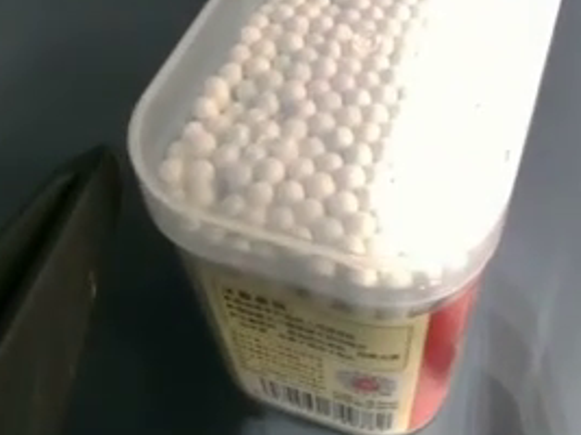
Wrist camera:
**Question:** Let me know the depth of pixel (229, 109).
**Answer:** 0.115 metres.

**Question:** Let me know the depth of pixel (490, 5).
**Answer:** 0.123 metres.

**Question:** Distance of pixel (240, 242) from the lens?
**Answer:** 0.106 metres.

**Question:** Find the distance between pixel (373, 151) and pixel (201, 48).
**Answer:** 0.036 metres.

